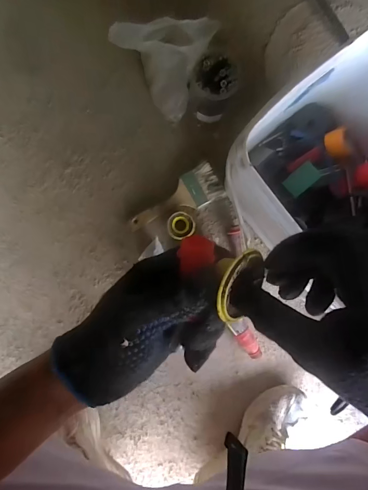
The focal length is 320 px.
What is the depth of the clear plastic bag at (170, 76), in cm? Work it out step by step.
Edges: (108, 30), (218, 29)
Physical size ≈ 18.4 cm
Size in the image = √((218 - 108)² + (30 - 29)²) = 110 px
Distance from the camera = focal length · physical size / size in the image = 320 · 18.4 / 110 = 53.5 cm
